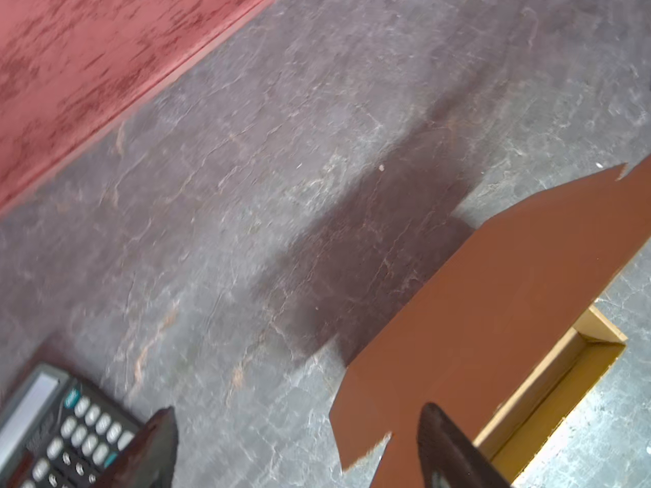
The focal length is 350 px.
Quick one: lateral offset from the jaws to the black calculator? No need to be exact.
Left: 239 millimetres
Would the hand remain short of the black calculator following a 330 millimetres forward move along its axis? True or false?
False
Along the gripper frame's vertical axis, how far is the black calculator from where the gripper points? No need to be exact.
Down: 243 millimetres
